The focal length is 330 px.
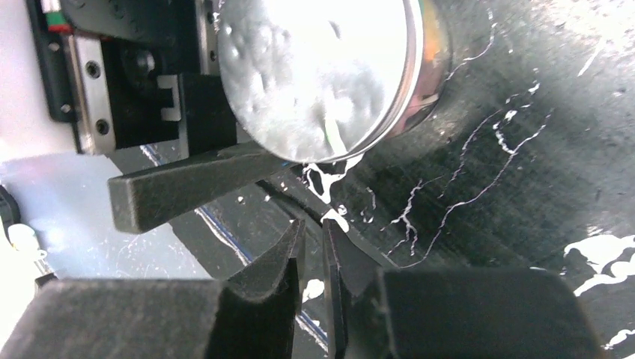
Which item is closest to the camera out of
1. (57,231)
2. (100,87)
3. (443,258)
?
(100,87)

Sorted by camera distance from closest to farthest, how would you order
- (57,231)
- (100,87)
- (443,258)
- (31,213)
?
(100,87), (443,258), (57,231), (31,213)

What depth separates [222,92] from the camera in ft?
0.589

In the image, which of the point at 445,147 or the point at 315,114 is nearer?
the point at 315,114

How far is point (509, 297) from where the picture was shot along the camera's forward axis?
3.2 centimetres

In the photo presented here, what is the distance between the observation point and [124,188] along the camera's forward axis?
0.363 ft

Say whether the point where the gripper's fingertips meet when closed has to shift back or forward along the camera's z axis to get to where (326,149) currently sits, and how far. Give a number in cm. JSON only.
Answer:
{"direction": "back", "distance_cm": 2.8}

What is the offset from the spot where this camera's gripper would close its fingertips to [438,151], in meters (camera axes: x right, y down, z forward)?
(0.063, -0.035, 0.016)

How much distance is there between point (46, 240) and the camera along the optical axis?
56.6cm

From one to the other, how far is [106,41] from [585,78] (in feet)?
0.605

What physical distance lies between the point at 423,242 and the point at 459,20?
114 mm

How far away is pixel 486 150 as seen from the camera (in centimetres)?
15.3

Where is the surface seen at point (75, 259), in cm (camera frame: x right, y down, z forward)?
(-38.7, 12.3, 51.1)

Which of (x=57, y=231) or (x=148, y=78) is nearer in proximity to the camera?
(x=148, y=78)

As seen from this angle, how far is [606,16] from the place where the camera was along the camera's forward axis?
0.393 ft

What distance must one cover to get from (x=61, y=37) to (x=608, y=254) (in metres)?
0.226

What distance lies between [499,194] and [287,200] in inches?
5.57

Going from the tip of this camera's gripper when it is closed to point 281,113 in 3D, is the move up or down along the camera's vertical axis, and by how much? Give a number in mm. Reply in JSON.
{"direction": "up", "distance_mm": 47}

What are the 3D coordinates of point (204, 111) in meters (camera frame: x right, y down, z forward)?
(-0.058, -0.036, 0.166)

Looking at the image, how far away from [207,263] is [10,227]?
54.9 centimetres

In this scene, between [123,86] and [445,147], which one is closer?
[123,86]

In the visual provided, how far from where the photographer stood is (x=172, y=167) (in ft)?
0.416

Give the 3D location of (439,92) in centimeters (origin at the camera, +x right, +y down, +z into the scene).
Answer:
(5.8, -4.3, 15.4)

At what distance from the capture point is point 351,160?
19.5cm

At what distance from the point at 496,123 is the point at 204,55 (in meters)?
0.147

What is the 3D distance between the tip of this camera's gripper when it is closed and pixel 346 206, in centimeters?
6.0

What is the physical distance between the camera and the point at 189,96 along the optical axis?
0.155 m
